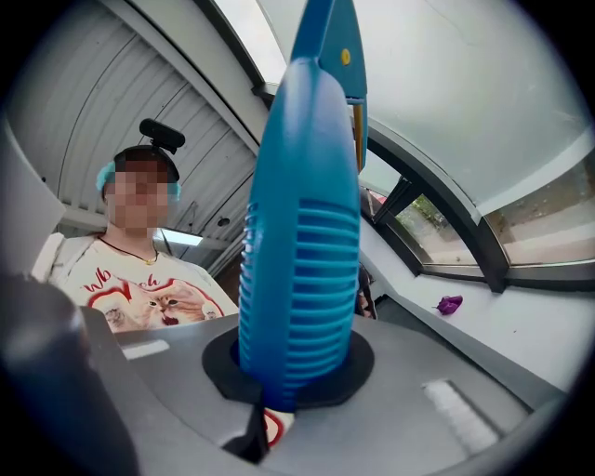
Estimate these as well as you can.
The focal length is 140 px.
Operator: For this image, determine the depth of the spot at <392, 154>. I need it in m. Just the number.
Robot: 0.5
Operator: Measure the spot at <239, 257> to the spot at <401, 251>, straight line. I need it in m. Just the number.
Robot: 2.9
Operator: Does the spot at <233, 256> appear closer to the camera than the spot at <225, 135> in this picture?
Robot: Nope
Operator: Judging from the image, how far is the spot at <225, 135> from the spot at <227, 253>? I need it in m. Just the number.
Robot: 2.1
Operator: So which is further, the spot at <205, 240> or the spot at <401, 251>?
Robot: spot at <205, 240>
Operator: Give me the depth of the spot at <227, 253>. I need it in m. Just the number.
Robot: 2.7
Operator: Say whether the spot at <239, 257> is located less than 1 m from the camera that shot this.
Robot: Nope
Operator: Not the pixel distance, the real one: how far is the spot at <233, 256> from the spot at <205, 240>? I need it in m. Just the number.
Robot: 0.7
